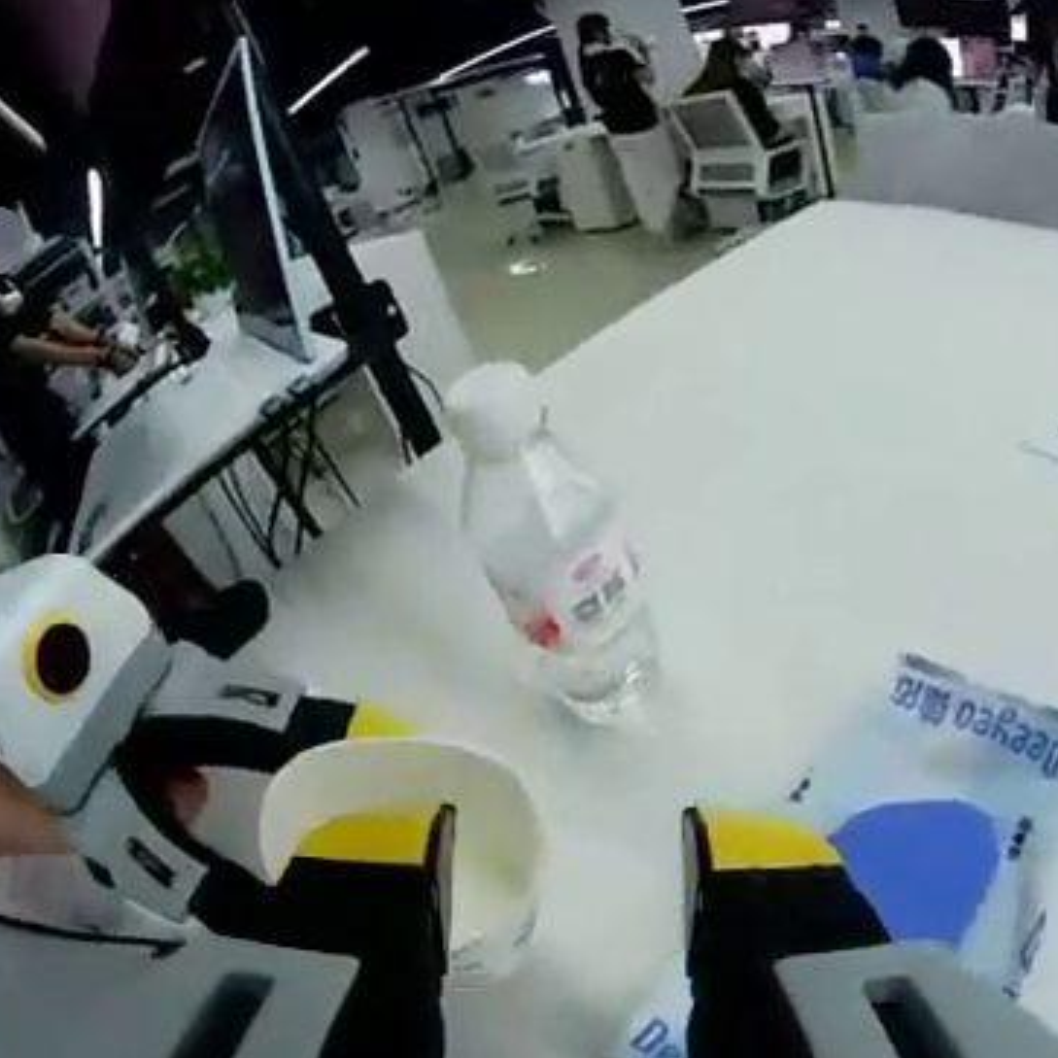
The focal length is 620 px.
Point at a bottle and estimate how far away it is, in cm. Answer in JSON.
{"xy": [543, 529], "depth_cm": 21.4}
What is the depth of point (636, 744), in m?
0.276
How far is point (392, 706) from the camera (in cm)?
33.7
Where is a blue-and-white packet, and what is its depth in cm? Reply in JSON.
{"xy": [945, 785], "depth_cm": 20.1}
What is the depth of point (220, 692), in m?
0.181
